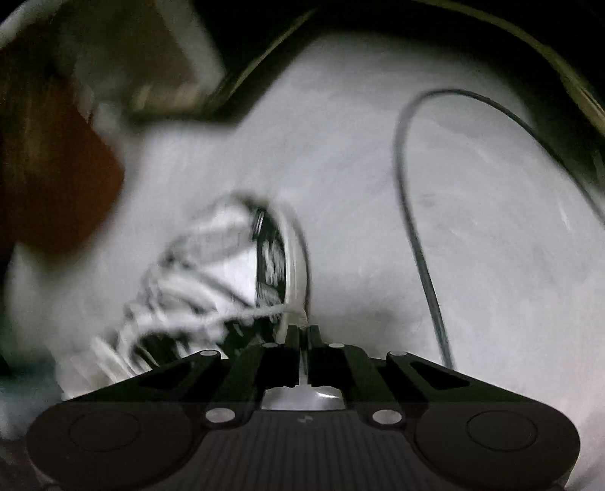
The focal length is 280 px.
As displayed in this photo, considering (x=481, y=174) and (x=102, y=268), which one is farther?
(x=102, y=268)

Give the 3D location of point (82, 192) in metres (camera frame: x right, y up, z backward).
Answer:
(-0.255, 0.086, -0.243)

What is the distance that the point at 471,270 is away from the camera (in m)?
0.218

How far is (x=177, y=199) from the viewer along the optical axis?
29.4cm

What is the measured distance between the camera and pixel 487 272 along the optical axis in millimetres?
214

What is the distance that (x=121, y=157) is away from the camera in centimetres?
34.6

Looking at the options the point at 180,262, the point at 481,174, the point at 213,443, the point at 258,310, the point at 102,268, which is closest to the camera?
the point at 213,443

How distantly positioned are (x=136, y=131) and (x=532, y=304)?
57.8 centimetres

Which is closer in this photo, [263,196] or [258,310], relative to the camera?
[258,310]

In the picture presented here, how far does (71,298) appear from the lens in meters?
0.282

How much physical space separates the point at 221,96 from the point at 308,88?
12.8cm

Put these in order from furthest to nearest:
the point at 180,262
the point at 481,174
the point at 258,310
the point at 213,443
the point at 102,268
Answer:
the point at 102,268
the point at 481,174
the point at 180,262
the point at 258,310
the point at 213,443

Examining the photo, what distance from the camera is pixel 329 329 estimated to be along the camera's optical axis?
22.3 centimetres

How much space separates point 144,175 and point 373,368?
36.9 centimetres

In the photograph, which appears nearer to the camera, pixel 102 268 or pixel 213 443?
pixel 213 443

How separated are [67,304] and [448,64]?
0.665 meters

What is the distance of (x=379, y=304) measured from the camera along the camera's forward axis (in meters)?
0.223

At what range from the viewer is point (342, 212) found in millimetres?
254

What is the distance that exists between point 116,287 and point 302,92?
337mm

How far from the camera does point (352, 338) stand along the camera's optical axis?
0.218 meters

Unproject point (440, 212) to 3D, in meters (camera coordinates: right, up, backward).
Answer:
(0.130, 0.050, -0.239)

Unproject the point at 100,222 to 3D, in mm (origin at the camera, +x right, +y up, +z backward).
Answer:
(-263, 57, -293)

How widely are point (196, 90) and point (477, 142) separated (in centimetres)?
33.0
